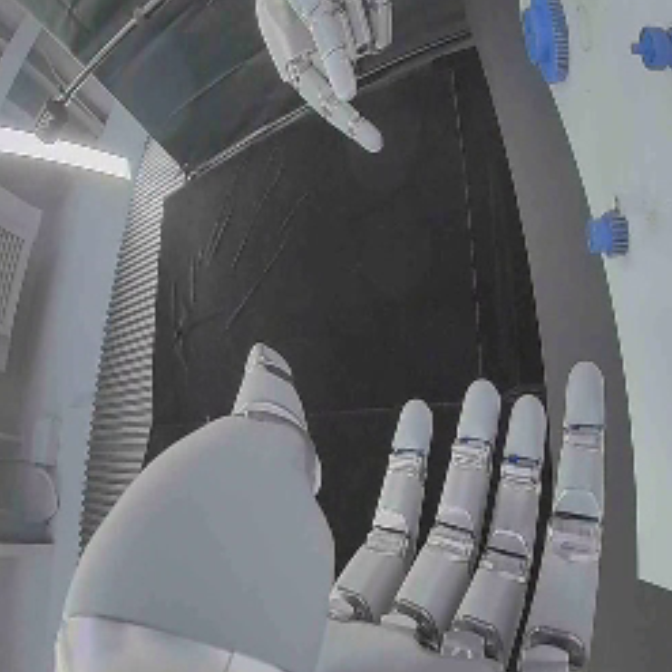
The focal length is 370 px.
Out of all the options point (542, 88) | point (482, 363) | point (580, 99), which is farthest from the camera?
point (482, 363)

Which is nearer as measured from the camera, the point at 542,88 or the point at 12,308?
the point at 542,88

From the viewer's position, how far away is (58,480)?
1638 millimetres

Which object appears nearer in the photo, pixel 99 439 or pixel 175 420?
pixel 175 420

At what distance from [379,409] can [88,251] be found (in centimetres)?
197.4

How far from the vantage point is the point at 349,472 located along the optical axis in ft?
2.851

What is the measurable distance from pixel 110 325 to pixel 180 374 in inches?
30.62

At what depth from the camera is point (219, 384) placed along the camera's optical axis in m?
1.191

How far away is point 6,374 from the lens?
1.709 meters

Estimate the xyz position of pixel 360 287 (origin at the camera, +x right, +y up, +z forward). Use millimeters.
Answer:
(63, 103, 969)

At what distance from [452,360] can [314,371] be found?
37.6cm

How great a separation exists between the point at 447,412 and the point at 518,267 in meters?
0.287

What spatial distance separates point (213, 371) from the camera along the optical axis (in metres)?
1.221

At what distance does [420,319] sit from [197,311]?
0.858 meters

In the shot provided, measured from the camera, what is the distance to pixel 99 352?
5.919ft

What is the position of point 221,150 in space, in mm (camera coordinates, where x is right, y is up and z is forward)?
(-475, 649, 1498)

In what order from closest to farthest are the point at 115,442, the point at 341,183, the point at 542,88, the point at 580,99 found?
the point at 580,99
the point at 542,88
the point at 341,183
the point at 115,442

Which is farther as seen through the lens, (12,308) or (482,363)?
(12,308)

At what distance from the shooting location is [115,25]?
0.962 m

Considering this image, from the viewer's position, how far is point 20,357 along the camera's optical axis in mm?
1770

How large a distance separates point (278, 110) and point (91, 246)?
1380 millimetres

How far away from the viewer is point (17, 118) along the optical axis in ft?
5.946

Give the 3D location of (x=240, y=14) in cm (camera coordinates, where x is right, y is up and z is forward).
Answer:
(-28.5, 84.6, 104.3)
